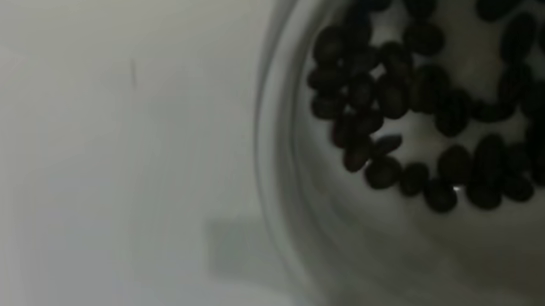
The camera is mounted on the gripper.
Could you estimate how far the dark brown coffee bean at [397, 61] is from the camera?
15 centimetres
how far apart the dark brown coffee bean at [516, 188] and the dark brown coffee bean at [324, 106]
5 centimetres
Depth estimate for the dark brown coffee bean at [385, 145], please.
16 centimetres
